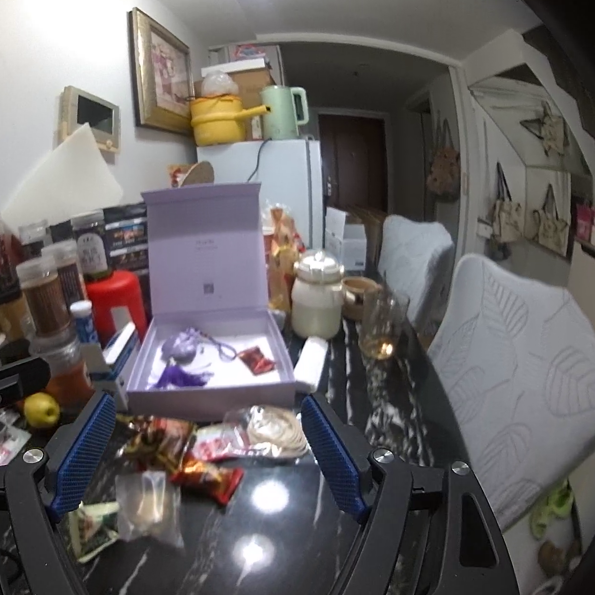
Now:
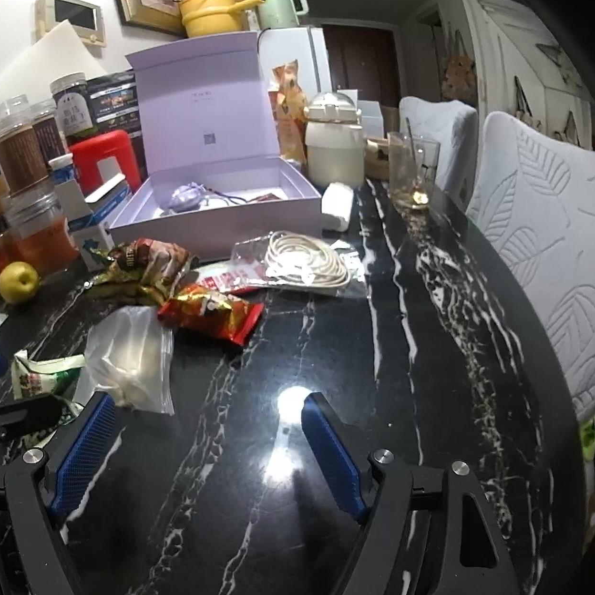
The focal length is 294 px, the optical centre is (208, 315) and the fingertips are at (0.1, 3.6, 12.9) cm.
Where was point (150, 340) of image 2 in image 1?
[166, 498]
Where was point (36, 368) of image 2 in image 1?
[88, 513]
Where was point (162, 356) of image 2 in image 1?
[175, 508]
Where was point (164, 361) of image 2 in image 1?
[176, 511]
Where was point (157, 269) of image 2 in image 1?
[169, 444]
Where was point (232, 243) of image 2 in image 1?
[223, 412]
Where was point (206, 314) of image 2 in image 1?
[204, 482]
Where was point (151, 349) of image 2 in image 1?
[166, 501]
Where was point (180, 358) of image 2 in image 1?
[184, 508]
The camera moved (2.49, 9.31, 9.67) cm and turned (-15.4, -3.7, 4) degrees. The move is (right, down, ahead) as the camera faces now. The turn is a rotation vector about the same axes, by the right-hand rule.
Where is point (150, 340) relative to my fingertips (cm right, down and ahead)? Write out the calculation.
Match in image 1: (166, 498)
Lens distortion: too large to triangulate
Depth by eye ≈ 19.4 cm
Right of the camera = (x - centre x) · depth / focal length = (150 - 208) · 19.4 / 294 = -3.8 cm
Down from the camera = (y - centre y) · depth / focal length = (340 - 315) · 19.4 / 294 = 1.6 cm
Offset = (right, down, depth) - fingertips = (-3.8, 1.6, 19.4) - (0.1, 3.6, 12.9) = (-3.9, -2.0, 6.5) cm
Between the fingers? no
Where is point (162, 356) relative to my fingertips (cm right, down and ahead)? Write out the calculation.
Match in image 1: (175, 508)
Lens distortion: too large to triangulate
Depth by eye ≈ 18.8 cm
Right of the camera = (x - centre x) · depth / focal length = (162 - 208) · 18.8 / 294 = -2.9 cm
Down from the camera = (y - centre y) · depth / focal length = (356 - 315) · 18.8 / 294 = 2.6 cm
Offset = (right, down, depth) - fingertips = (-2.9, 2.6, 18.8) - (0.1, 3.6, 12.9) = (-3.0, -1.0, 5.9) cm
Between the fingers? no
